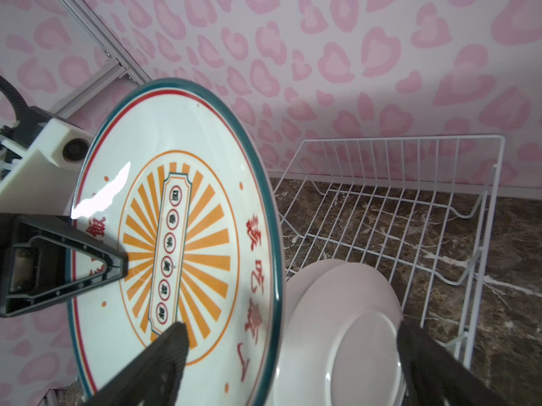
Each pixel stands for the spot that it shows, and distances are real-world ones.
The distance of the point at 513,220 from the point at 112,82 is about 905 mm.
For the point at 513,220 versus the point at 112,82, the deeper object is the point at 112,82.
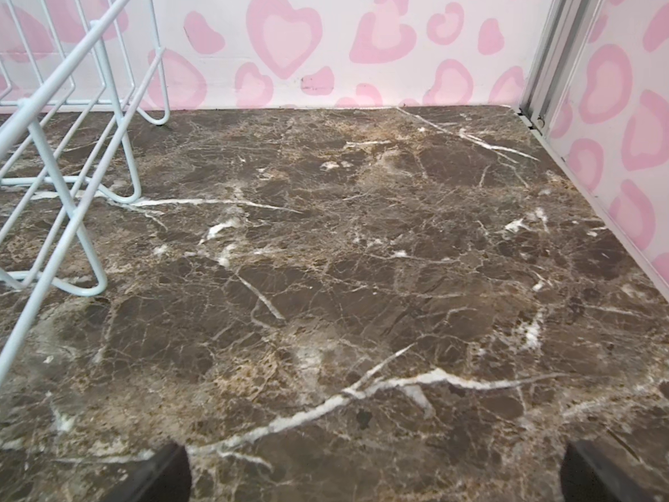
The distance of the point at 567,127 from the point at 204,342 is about 435 mm.
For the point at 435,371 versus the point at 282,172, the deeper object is the point at 282,172.
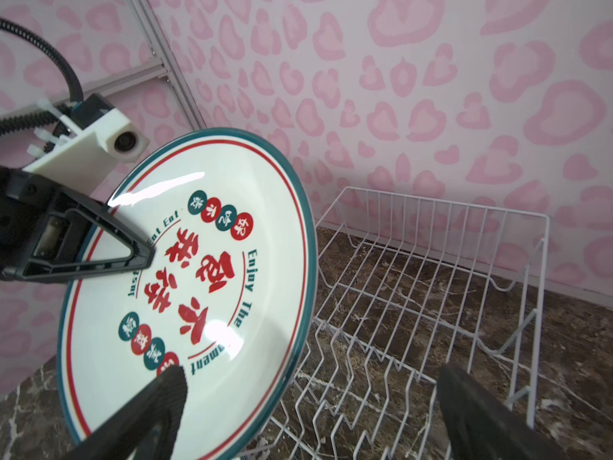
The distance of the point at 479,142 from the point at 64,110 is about 487 mm.
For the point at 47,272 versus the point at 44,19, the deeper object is the point at 44,19.
